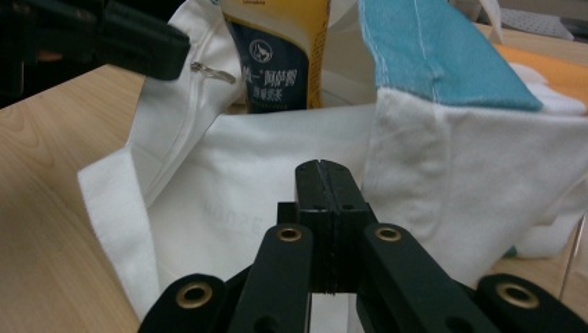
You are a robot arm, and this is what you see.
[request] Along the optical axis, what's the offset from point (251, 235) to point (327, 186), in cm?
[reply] about -8.3 cm
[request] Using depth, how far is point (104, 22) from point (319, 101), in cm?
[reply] about 12.4 cm
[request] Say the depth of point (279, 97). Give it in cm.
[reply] about 18.5 cm
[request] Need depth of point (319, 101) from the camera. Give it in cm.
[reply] about 20.1 cm
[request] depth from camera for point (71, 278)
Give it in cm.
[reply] about 18.7 cm
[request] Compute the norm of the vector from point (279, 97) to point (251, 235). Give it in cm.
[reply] about 8.4 cm
